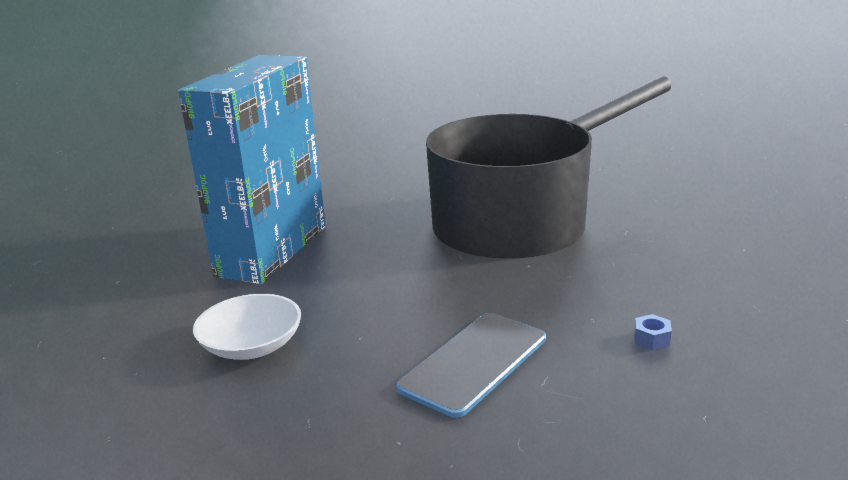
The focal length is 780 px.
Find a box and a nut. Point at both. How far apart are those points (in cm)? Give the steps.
Box: at (255, 164), depth ≈ 84.1 cm
Nut: at (652, 332), depth ≈ 72.5 cm
Difference across the image ≈ 42.9 cm
Depth difference = 84.1 − 72.5 = 11.6 cm
Straight-line distance = √(difference across the image² + depth difference²) = √(42.9² + 11.6²) = 44.4 cm
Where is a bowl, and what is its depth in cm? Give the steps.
Pixel: (247, 326)
Opposite edges: (195, 337), (300, 316)
Size in the image = √((300 − 195)² + (337 − 316)²) = 107 px
Real size ≈ 10.2 cm
Distance = focal length × real size / size in the image = 780 × 10.2 / 107 = 74.4 cm
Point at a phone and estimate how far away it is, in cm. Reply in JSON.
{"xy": [471, 364], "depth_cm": 70.8}
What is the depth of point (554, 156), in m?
1.027
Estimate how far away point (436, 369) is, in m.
0.704
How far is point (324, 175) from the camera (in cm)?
118.3
